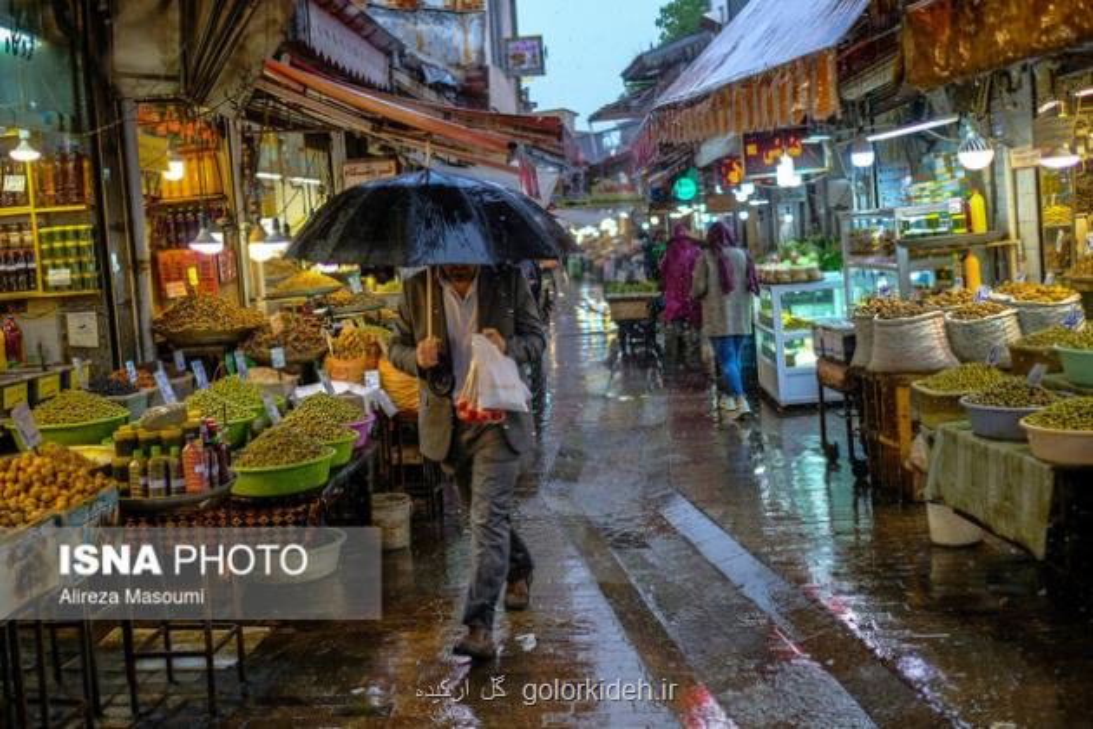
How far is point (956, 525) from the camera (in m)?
6.992
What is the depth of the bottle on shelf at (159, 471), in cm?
570.7
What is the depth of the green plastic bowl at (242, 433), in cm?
702.3
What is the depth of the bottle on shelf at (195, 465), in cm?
573.8
